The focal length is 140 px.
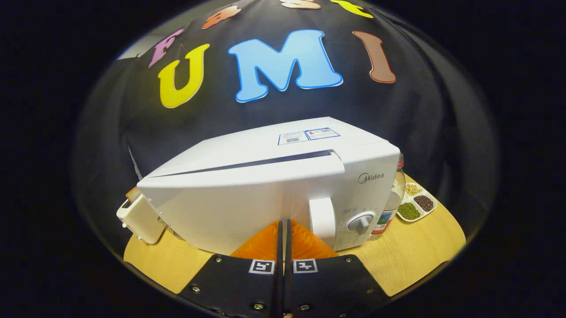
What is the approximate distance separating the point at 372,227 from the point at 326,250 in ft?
0.501

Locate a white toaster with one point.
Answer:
[139, 218]

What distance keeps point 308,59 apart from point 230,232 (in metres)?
0.540

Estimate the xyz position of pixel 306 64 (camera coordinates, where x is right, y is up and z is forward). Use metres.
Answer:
(0.061, 0.363, 0.348)

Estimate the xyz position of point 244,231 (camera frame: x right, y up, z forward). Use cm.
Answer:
(-5.7, -10.2, 16.9)

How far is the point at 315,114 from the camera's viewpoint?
0.429m

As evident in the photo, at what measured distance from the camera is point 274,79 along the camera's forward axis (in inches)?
15.04

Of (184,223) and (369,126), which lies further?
(369,126)

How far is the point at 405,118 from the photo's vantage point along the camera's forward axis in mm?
398

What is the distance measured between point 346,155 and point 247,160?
97mm

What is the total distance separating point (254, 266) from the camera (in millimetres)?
62

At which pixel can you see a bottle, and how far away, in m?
(391, 205), 0.177 m

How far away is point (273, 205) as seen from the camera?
0.452 feet

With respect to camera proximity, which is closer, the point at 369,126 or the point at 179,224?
the point at 179,224

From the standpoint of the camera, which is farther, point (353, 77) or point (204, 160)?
point (353, 77)

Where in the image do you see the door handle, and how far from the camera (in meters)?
[322, 220], 0.118 meters

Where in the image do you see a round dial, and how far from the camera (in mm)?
(361, 222), 156 mm

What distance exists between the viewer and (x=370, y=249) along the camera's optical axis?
0.218 metres

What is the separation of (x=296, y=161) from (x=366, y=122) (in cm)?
43.0

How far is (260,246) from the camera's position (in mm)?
92

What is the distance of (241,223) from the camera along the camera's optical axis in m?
0.159

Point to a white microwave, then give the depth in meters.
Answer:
(265,176), 0.122 meters
